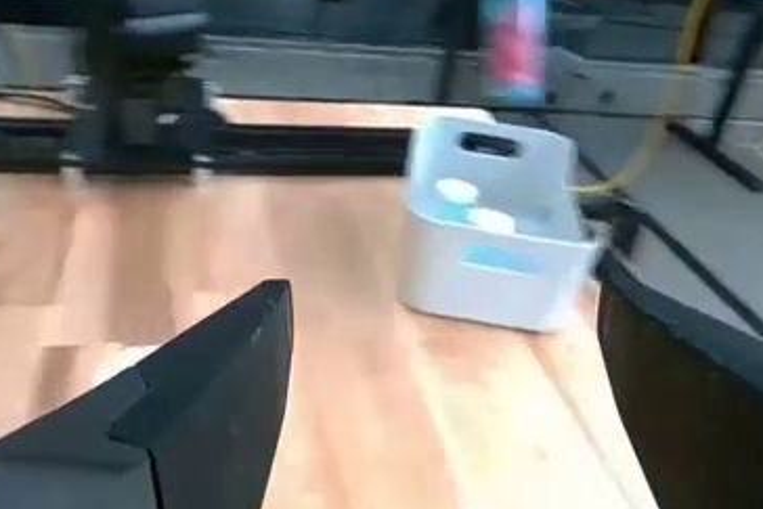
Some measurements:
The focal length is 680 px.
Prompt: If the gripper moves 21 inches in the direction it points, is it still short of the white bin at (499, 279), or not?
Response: no

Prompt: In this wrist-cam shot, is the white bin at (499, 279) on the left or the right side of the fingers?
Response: right

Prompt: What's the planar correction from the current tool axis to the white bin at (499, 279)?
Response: right 2.5 inches / down 6.5 inches

